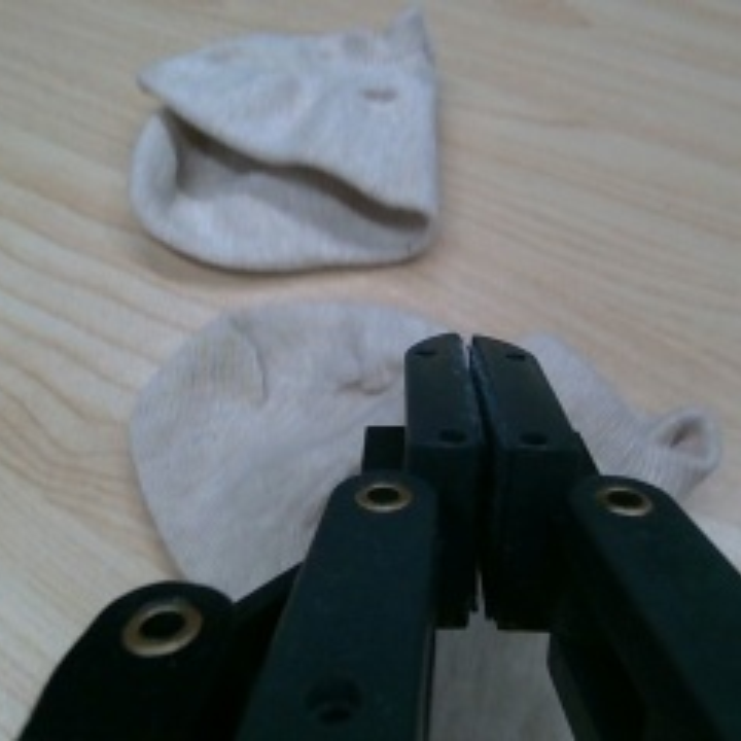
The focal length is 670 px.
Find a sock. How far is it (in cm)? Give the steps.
Location: (285, 152)
Endpoints: (134, 157), (432, 134)
Apparent span = √((432 - 134)² + (157 - 134)²) = 299 px
True span ≈ 8.0 cm
Depth = focal length · true span / apparent span = 670 · 8.0 / 299 = 17.9 cm
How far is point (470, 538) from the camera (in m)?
0.082
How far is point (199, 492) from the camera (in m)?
0.127
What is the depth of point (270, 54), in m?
0.200
